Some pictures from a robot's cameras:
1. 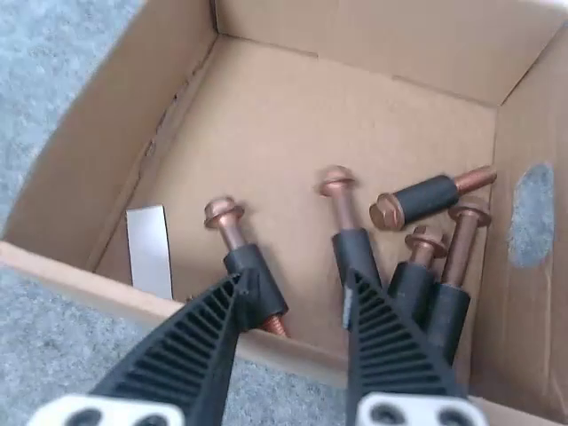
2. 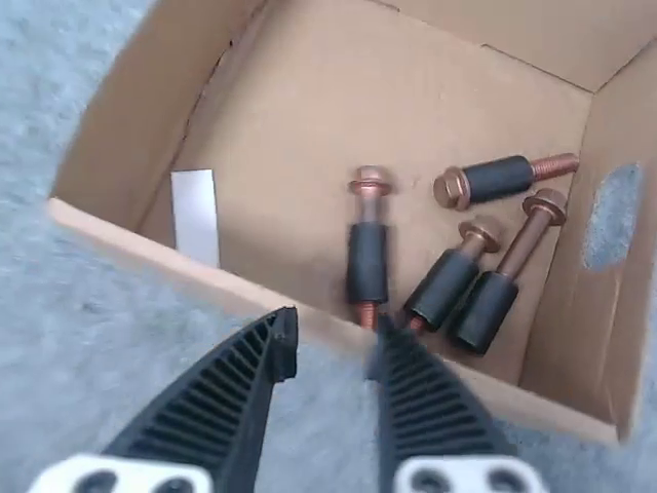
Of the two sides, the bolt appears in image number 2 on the right.
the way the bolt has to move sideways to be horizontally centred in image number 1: left.
